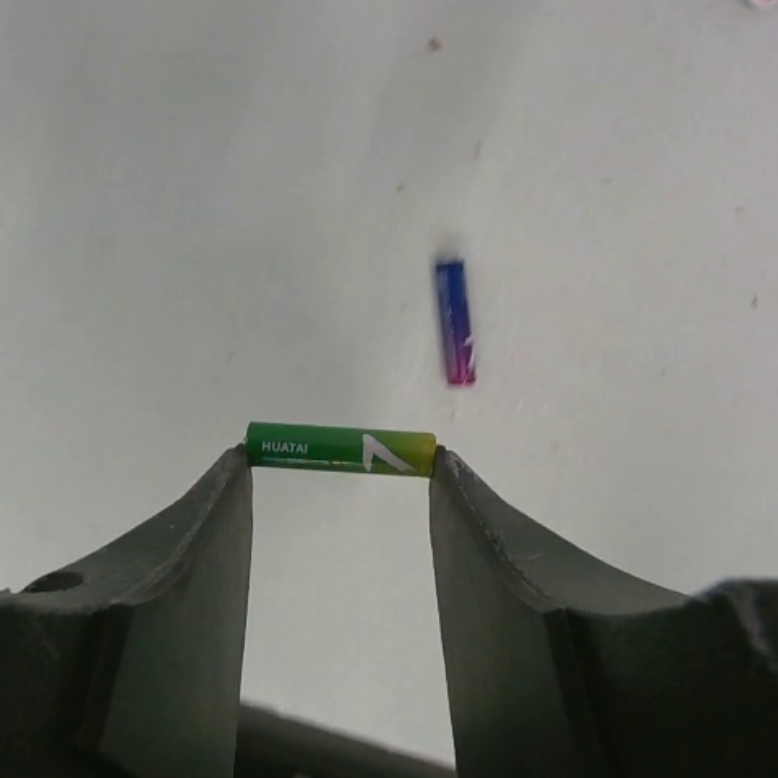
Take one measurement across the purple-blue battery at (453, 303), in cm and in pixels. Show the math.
Actual span ≈ 4.4 cm
Edge pixels: (448, 257), (463, 385)
Span in the image = √((463 − 448)² + (385 − 257)²) = 129 px
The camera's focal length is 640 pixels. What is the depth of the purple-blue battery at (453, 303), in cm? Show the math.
Distance from the camera = focal length × actual span / span in the image = 640 × 4.4 / 129 = 21.8 cm
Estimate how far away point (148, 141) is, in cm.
21.2
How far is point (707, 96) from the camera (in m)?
0.220
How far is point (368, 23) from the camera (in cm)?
20.9
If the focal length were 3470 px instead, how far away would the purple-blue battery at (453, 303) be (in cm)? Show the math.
Distance from the camera = focal length × actual span / span in the image = 3470 × 4.4 / 129 = 118.4 cm
